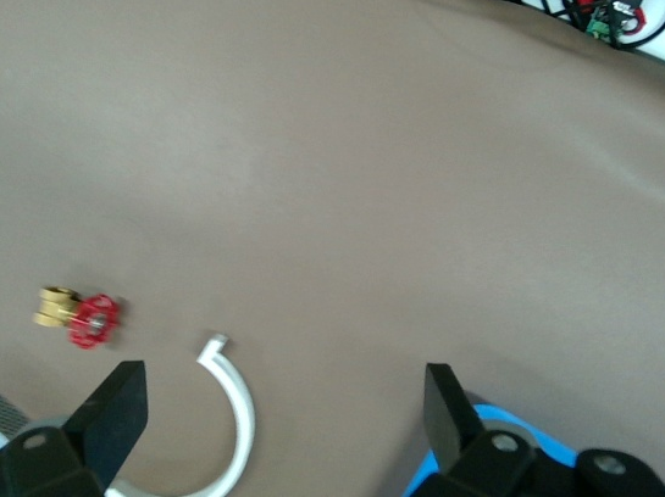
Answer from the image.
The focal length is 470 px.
In the approach direction, what's the distance between the fingertips and the red valve seen at (95, 319)?
A) 26.4 cm
B) 14.2 cm
=> A
which way to nudge the arm for the red valve seen at (95, 319), left or right
A) left
B) right
=> A
